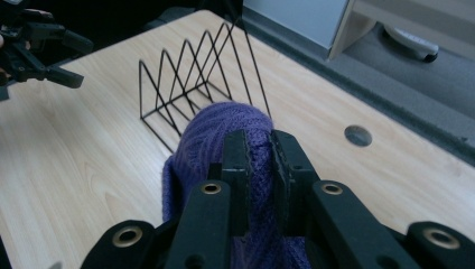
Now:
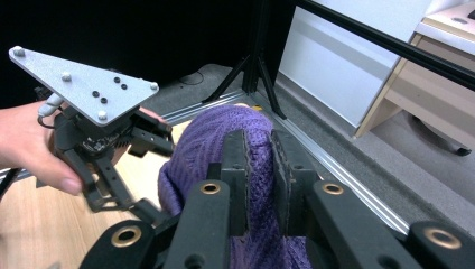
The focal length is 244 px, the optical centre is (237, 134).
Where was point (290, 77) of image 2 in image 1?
[257, 10]
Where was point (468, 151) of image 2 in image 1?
[435, 57]
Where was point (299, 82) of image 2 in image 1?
[267, 14]
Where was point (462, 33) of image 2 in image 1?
out of view
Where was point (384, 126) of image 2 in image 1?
[356, 46]
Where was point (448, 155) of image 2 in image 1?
[416, 63]
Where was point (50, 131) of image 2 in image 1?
out of view
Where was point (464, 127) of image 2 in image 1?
[428, 23]
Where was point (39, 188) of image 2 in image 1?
[0, 104]
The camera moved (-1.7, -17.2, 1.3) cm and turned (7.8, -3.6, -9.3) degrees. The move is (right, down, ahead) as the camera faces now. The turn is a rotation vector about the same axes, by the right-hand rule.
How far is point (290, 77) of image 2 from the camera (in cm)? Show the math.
Same point in image 1: (257, 10)
Lens distortion: small
With the camera's turn undone = (257, 10) rotated by (-7.8, 3.6, 9.3) degrees = (287, 54)
Parallax in y = 54 - 77 = -23 px
Pixels from centre = 54 - 134 = -80 px
Depth = (focal length * move down - pixels from centre * move ahead) / parallax = (244 * (-17.2) - (-80) * 1.3) / (-23) = (-4196.8 - (-104)) / (-23) = -4092.8 / (-23) = 177.9 cm
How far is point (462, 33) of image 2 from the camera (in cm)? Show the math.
Same point in image 1: out of view, so can't triangulate
Depth by eye ≈ 95.8 cm
